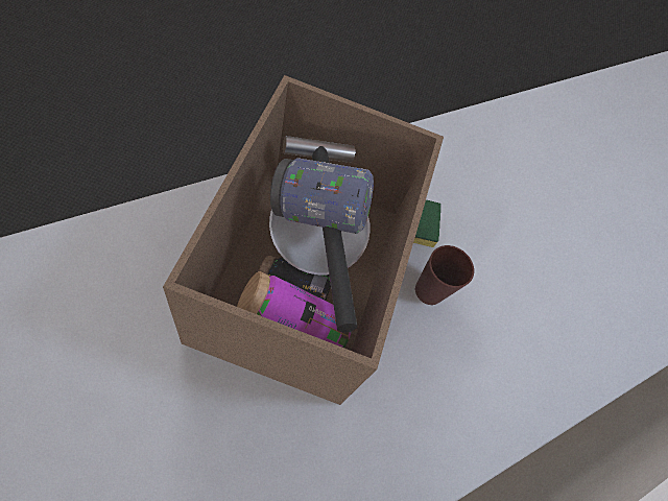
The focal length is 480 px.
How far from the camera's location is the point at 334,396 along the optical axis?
703 mm

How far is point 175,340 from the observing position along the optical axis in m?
0.74

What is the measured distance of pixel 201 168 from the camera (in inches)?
71.19

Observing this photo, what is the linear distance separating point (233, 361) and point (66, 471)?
25.2cm

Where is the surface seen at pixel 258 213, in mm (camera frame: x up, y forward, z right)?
(66, 865, -136)

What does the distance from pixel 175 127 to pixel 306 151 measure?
1.32 m

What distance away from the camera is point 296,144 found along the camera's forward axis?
0.72 meters

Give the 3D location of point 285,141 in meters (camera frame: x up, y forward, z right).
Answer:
(0.165, 0.728, -0.073)

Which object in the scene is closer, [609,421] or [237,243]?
[237,243]

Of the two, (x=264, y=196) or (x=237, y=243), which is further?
(x=264, y=196)

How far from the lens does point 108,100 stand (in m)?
1.88

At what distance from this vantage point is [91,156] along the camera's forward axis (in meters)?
1.75

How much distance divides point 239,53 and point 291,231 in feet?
5.42

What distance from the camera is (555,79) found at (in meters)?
2.44

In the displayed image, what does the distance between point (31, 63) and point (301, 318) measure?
1.91 meters

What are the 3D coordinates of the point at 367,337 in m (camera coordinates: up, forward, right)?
(-0.117, 0.646, 0.045)

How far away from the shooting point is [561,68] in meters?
2.49

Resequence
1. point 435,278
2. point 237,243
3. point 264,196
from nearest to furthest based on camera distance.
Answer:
1. point 435,278
2. point 237,243
3. point 264,196

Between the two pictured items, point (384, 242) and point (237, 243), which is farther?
point (384, 242)

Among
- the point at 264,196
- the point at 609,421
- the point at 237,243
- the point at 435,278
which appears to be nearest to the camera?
the point at 435,278

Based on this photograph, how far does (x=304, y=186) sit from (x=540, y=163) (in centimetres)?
65.8

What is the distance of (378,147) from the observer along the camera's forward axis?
2.575ft

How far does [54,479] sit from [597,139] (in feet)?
4.04
